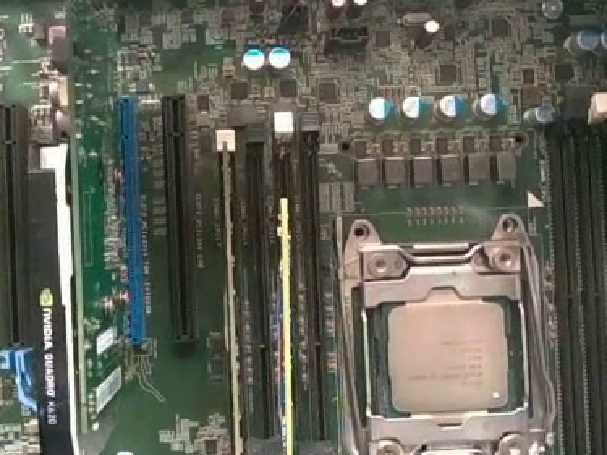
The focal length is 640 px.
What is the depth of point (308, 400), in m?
0.237
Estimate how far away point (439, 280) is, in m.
0.236
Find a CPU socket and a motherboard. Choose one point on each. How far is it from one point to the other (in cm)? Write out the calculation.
CPU socket: pixel (447, 387), depth: about 23.4 cm
Motherboard: pixel (245, 233), depth: about 23.9 cm
Difference in the image plane: about 9.3 cm
Depth difference = 23.9 - 23.4 = 0.5 cm
Straight-line distance = sqrt(difference in the image plane^2 + depth difference^2) = sqrt(9.3^2 + 0.5^2) = 9.3 cm
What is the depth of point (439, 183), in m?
0.242
